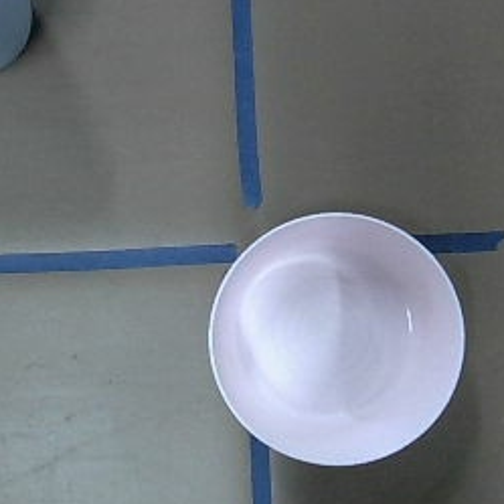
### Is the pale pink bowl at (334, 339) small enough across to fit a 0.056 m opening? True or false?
False

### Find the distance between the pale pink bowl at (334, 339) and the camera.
483 mm

